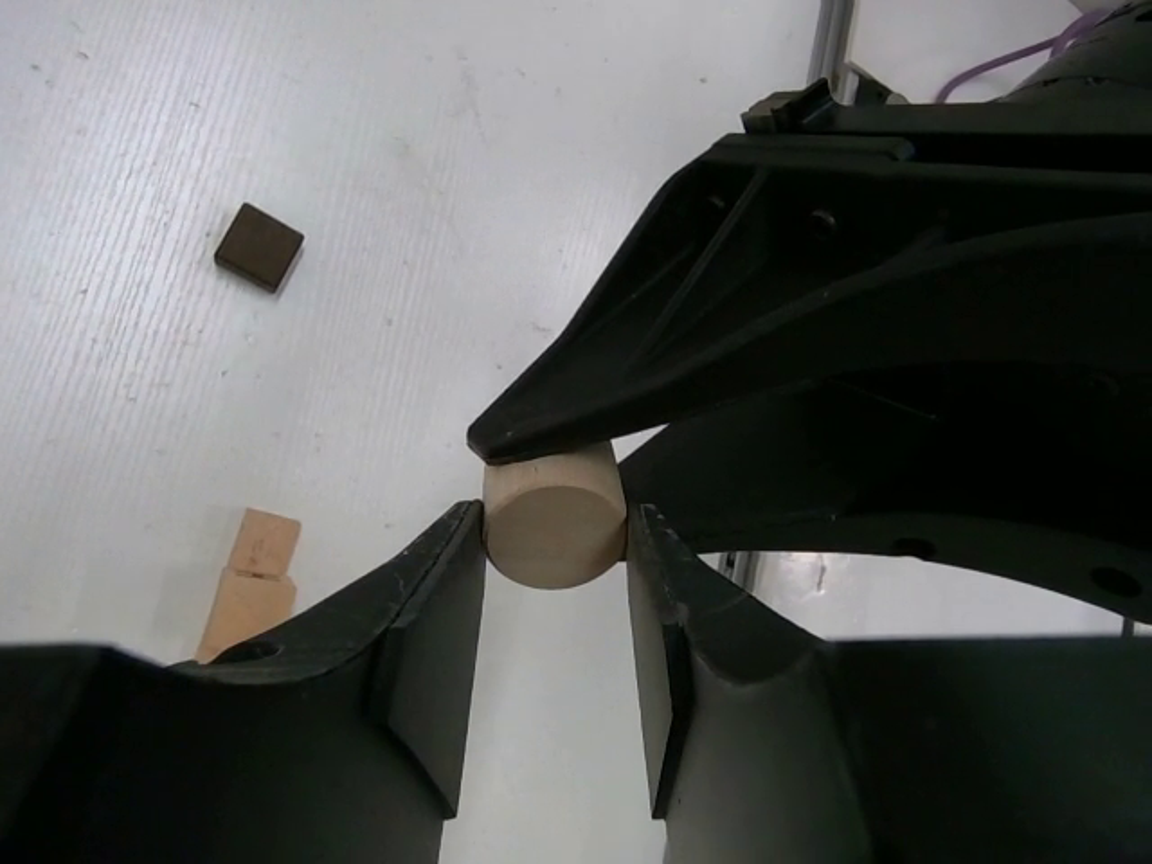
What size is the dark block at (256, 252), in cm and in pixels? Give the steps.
True span ≈ 3.1 cm
Opposite edges: (244, 276), (275, 219)
Span in pixels = sqrt((275 - 244)^2 + (276 - 219)^2) = 65 px
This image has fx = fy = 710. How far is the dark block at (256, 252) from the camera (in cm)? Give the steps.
Distance from the camera = focal length * true span / span in pixels = 710 * 3.1 / 65 = 33.9 cm
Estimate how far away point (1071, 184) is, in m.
0.095
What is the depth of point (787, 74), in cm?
49.5
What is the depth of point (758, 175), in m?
0.137
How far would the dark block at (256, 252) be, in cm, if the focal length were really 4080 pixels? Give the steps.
Distance from the camera = focal length * true span / span in pixels = 4080 * 3.1 / 65 = 194.6 cm
